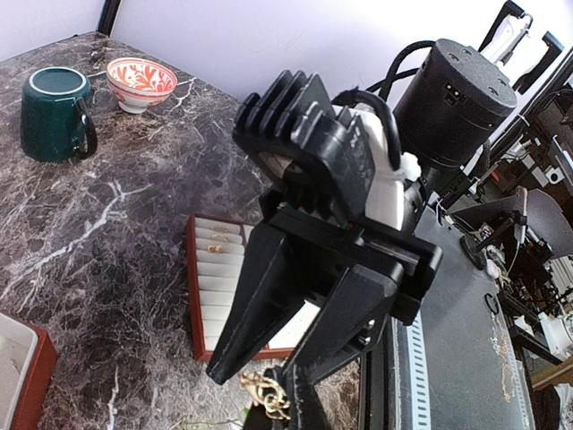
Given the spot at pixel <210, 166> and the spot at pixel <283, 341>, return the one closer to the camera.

The spot at pixel <283, 341> is the nearer one.

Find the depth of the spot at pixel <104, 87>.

Estimated at 42.7 cm.

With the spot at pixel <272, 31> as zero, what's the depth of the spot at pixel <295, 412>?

I'd say -52.6 cm.

